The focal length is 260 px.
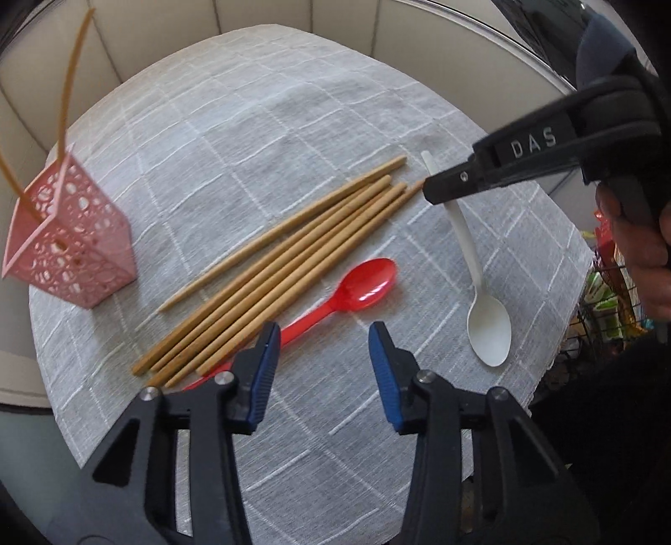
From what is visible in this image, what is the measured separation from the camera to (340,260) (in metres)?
0.181

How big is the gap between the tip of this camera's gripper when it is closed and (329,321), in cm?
3.4

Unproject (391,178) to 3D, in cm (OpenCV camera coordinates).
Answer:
(5.7, -7.3, 20.5)

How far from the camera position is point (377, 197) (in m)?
0.198

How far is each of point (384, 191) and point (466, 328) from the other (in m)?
0.125

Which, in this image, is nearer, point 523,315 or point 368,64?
point 523,315

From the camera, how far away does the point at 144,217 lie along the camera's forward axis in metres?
0.187

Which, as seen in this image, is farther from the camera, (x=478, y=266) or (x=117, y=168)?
(x=117, y=168)

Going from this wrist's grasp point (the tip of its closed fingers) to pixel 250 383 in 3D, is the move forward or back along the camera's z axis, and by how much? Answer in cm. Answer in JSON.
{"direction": "back", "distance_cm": 5.3}

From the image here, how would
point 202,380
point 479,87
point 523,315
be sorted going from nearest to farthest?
1. point 202,380
2. point 523,315
3. point 479,87

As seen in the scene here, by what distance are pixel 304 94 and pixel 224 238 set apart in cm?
19.6

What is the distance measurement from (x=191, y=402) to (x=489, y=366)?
189 mm

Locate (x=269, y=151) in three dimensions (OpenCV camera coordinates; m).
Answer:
(-0.050, -0.104, 0.216)

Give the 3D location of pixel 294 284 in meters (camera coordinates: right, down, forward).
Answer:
(-0.020, 0.013, 0.170)

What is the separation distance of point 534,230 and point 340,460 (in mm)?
268

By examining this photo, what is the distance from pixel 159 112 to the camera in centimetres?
24.9

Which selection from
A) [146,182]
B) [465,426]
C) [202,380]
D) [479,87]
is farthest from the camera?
[479,87]

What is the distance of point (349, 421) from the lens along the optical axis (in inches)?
5.54

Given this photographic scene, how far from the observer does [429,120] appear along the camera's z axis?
245 mm

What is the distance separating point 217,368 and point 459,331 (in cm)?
16.8

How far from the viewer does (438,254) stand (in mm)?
185

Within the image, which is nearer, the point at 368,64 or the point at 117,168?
the point at 117,168

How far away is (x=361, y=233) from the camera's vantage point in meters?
0.184

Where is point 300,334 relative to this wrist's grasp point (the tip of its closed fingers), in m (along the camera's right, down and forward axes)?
(-0.015, 0.009, 0.028)

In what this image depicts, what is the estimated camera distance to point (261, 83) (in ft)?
0.867

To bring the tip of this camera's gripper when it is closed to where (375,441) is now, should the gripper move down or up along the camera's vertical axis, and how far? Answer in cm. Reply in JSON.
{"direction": "down", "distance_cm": 7.8}

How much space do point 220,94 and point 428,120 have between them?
0.845 ft
